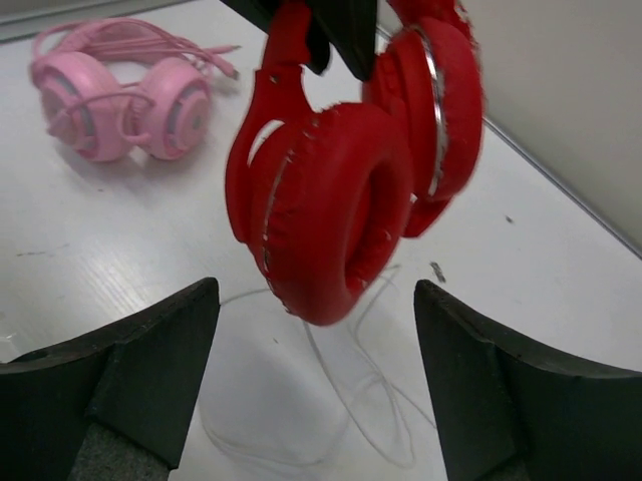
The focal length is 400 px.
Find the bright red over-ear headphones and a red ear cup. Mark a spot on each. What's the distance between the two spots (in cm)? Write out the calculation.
Bright red over-ear headphones: pixel (322, 207), depth: about 12.5 cm
Red ear cup: pixel (331, 175), depth: about 12.6 cm
Offset across the image: about 1.1 cm
Depth offset = 12.6 - 12.5 = 0.1 cm
Straight-line distance = sqrt(offset across the image^2 + depth offset^2) = sqrt(1.1^2 + 0.1^2) = 1.1 cm
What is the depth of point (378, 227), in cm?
16.7
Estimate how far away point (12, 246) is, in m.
0.355
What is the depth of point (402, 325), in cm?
43.4
